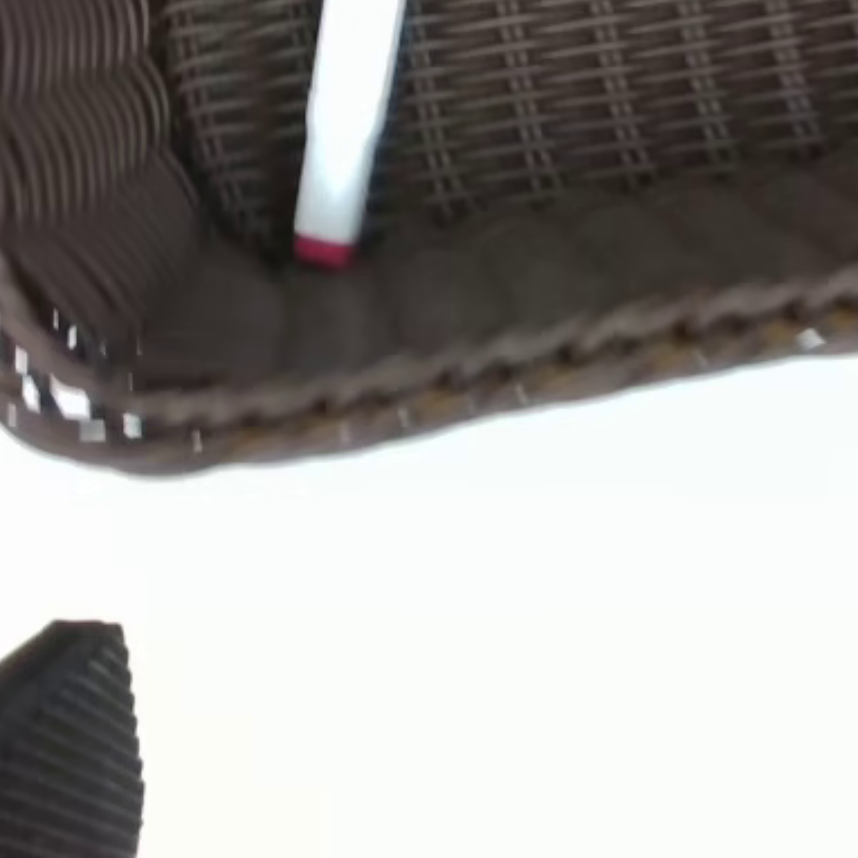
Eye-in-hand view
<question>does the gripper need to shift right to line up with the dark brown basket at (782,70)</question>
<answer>yes</answer>
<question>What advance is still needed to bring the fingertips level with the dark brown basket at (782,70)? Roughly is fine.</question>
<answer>around 0.20 meters</answer>
